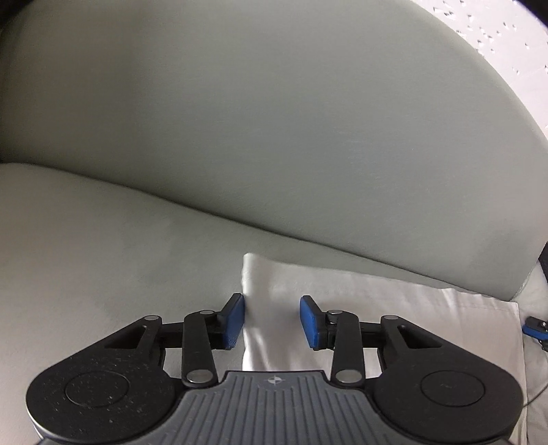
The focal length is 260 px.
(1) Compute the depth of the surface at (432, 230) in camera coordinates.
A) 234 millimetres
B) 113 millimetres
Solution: A
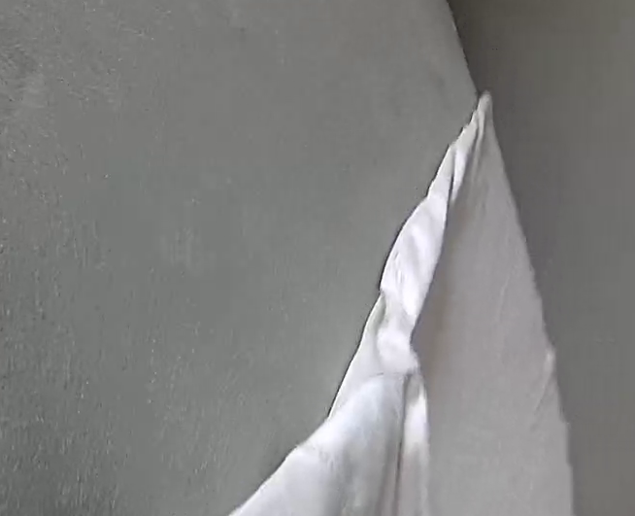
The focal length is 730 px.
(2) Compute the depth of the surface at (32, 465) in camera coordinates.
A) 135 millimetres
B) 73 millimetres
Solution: A
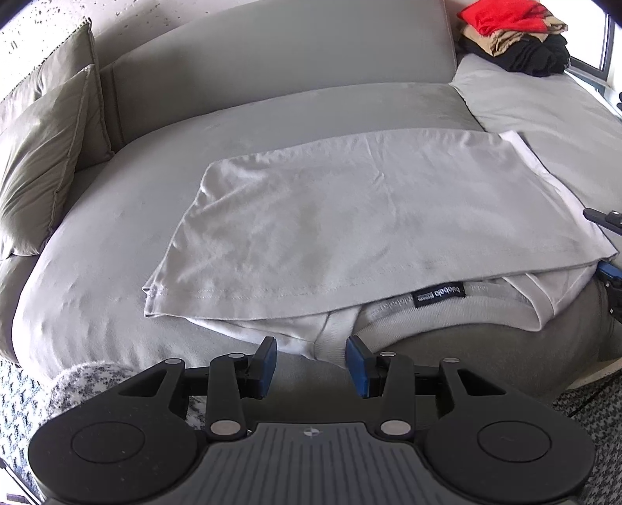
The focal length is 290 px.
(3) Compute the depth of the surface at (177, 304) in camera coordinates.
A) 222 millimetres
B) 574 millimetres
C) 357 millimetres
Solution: A
